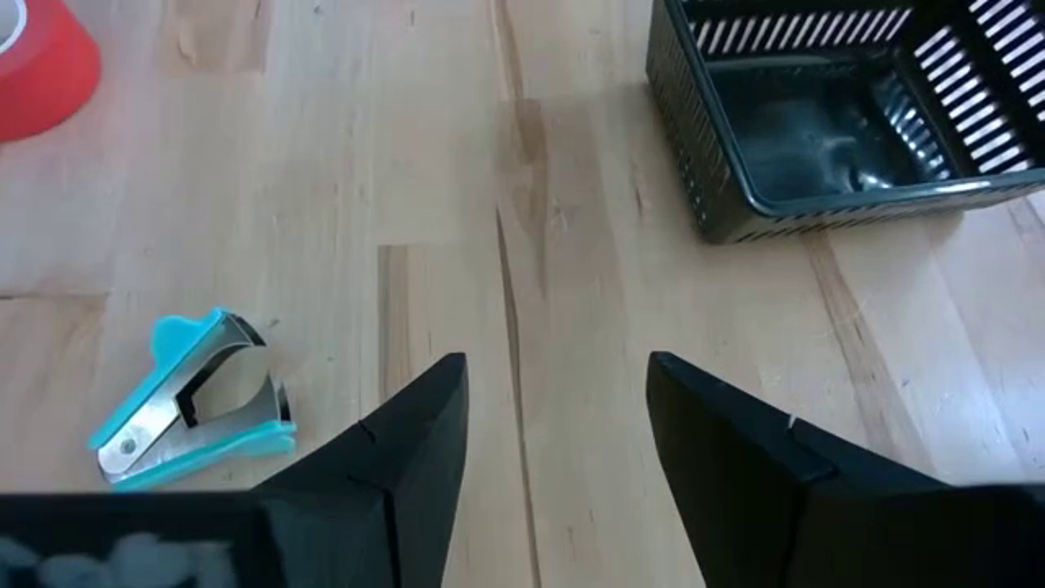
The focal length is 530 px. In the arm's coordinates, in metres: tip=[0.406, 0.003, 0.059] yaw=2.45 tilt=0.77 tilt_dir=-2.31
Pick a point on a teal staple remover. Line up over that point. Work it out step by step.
Teal staple remover: pixel (186, 400)
Where the gripper would land: (541, 432)
Gap right in the picture ≈ -0.105 m
Gap up in the picture ≈ 0.005 m
Picture right, in the arm's axes = (cos(yaw), sin(yaw)) = (cos(2.45), sin(2.45)) = (-0.770, 0.638)
Picture up, in the arm's axes = (-sin(yaw), cos(yaw)) = (-0.638, -0.770)
Move = gap right * picture right + gap up * picture up = -0.105 * (-0.770, 0.638) + 0.005 * (-0.638, -0.770) = (0.078, -0.071) m
New position = tip + move = (0.406, 0.003) + (0.078, -0.071) = (0.484, -0.068) m
Length of the move = sqrt(0.078^2 + (-0.071)^2) = 0.105 m
Lined up already (within 0.02 m)? 0.105 >= 0.02, so no
